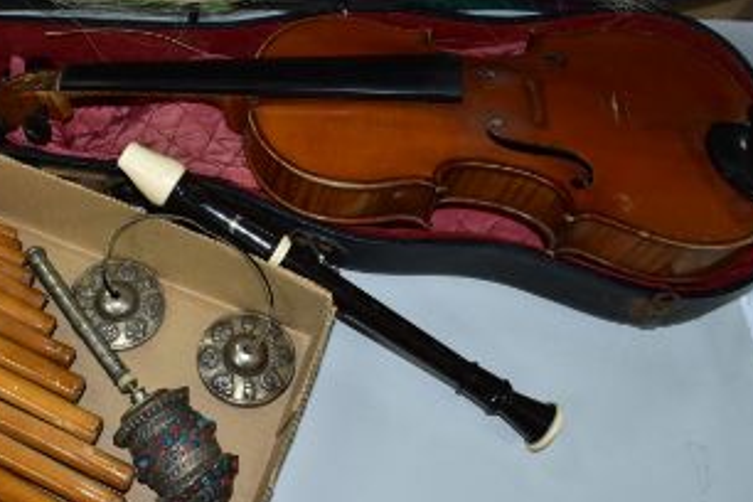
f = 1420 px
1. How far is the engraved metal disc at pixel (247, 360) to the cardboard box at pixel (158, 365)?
0.064 m
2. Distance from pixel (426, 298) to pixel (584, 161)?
0.151 m
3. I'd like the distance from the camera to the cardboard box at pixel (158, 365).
0.943 m
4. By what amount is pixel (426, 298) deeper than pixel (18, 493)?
0.139 m
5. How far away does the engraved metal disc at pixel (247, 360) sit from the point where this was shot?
0.918 m
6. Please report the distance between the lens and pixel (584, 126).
0.920 m
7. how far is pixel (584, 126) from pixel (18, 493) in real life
0.429 m
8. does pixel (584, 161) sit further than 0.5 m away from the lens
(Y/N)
Y
